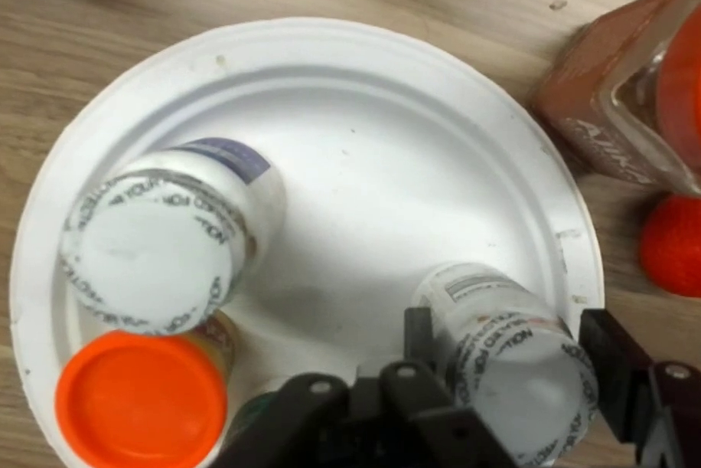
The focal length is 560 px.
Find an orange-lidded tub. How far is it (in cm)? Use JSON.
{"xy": [141, 404], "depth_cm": 17.7}
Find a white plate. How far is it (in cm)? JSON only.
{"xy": [312, 37], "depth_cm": 18.4}
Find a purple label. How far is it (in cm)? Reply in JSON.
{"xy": [151, 254], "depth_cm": 13.2}
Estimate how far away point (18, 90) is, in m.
0.20
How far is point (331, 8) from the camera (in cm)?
19.9
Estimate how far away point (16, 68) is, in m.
0.20
